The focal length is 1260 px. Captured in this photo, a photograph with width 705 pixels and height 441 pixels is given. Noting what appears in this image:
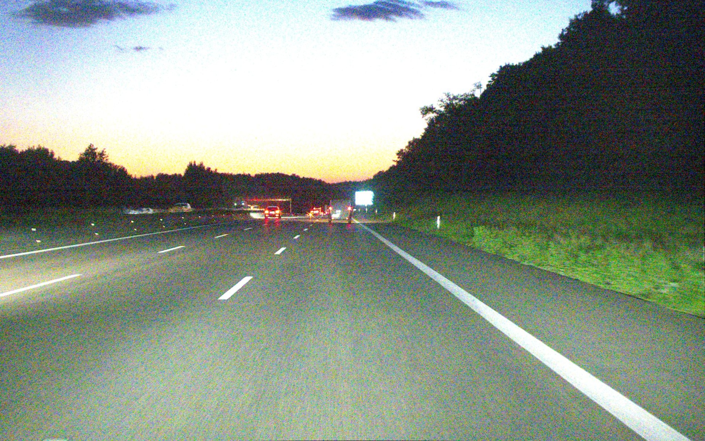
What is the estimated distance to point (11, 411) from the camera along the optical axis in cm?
904

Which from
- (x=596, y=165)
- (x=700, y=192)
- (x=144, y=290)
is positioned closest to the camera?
(x=144, y=290)

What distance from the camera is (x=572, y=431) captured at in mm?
8613

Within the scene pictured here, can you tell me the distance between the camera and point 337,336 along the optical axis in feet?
47.4

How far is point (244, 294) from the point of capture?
20815mm

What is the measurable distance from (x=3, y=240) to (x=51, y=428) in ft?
99.0

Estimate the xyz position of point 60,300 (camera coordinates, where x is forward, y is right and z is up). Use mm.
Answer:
(18801, -4327, -1253)

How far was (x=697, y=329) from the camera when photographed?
16.0 meters

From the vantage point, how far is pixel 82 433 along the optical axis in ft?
27.1

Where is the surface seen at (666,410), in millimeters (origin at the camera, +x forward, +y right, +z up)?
(9579, 2407, -1469)

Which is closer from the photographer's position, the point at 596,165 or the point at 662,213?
the point at 662,213

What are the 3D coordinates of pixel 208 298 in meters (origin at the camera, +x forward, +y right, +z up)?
(19.64, -2.22, -1.27)

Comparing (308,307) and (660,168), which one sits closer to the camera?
(308,307)

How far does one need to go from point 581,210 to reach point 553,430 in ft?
138

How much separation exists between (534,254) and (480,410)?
26577 millimetres

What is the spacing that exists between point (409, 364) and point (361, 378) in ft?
4.07

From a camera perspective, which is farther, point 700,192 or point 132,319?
point 700,192

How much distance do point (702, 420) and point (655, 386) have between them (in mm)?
1604

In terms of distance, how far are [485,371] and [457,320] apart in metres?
4.99

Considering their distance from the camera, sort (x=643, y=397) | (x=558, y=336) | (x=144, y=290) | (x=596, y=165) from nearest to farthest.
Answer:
(x=643, y=397) → (x=558, y=336) → (x=144, y=290) → (x=596, y=165)

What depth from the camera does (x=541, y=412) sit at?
30.8 feet

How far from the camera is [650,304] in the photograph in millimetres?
19892

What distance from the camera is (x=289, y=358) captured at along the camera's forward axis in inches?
492
